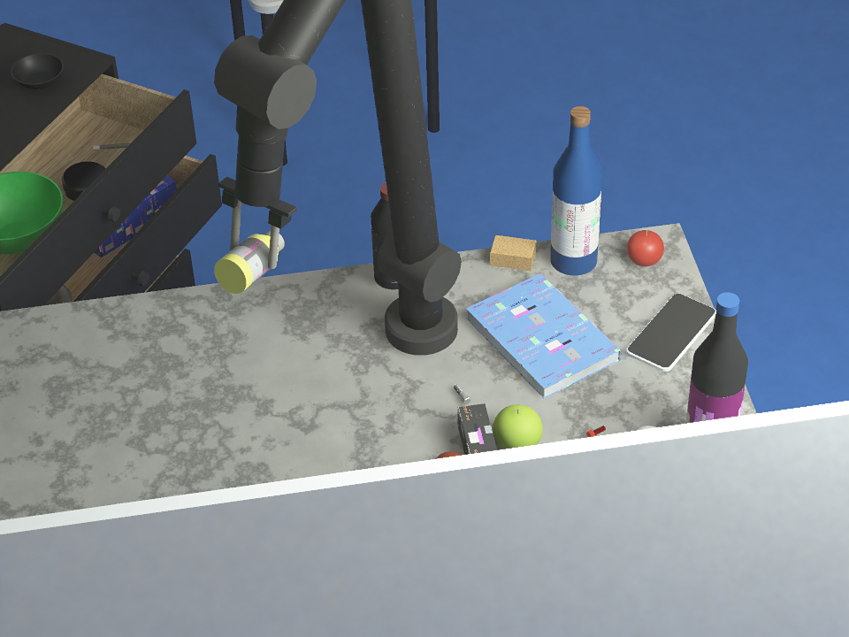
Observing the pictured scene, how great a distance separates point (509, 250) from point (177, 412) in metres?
0.600

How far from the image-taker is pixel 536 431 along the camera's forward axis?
2654 millimetres

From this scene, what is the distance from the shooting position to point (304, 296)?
293.9 centimetres

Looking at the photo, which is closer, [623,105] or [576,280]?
[576,280]

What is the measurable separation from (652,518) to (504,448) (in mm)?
502

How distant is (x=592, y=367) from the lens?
279.5 cm

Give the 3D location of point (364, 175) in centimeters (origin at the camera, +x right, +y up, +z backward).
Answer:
(-14.0, 33.6, -432.6)

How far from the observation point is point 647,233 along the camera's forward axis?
9.668 ft

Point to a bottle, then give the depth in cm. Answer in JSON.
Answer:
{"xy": [245, 263], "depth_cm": 240.2}

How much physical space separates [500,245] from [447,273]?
0.234 meters

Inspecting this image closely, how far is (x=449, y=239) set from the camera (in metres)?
4.159

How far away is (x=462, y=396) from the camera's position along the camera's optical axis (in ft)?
9.059

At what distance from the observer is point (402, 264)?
8.990 feet

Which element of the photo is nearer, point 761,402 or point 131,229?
point 131,229

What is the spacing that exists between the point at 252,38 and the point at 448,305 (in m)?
0.711

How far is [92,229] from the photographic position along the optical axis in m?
3.268

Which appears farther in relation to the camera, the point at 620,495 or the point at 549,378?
the point at 549,378

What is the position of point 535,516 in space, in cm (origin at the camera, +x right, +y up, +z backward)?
(13.0, -23.1, -215.1)
